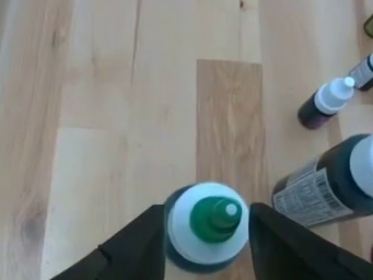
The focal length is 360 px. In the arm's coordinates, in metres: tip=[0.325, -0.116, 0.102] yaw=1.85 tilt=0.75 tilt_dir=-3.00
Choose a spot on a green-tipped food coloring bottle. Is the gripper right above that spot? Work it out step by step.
Green-tipped food coloring bottle: pixel (206, 226)
Where the gripper would land: (211, 220)
Offset right in the image ≈ 0.000 m
Offset up in the image ≈ -0.001 m
Image right, in the arm's axes = (cos(yaw), sin(yaw)) = (cos(1.85), sin(1.85)) = (-0.276, 0.961)
Image up, in the arm's axes = (-sin(yaw), cos(yaw)) = (-0.961, -0.276)
Move = offset right · image right + offset up · image up = 0.000 · (-0.276, 0.961) + (-0.001) · (-0.961, -0.276) = (0.001, 0.000) m
Target = tip + move = (0.325, -0.116) + (0.001, 0.000) = (0.326, -0.116) m
Distance to move = √(0.001² + 0.000²) = 0.001 m
Lined up (within 0.02 m)? 0.001 < 0.02, so yes
